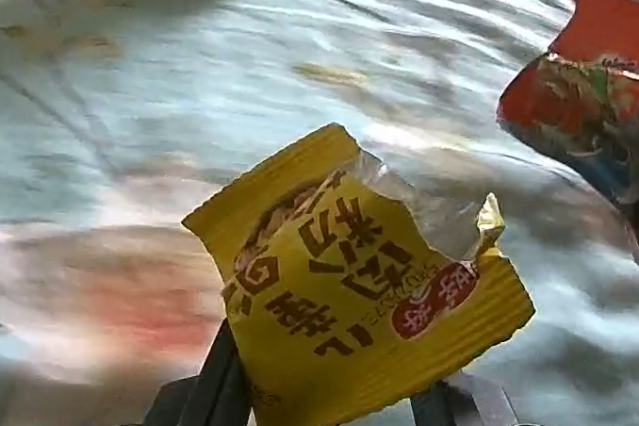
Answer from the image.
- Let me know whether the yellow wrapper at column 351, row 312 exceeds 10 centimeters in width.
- no
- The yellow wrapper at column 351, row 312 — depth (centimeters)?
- approx. 9.9 centimeters
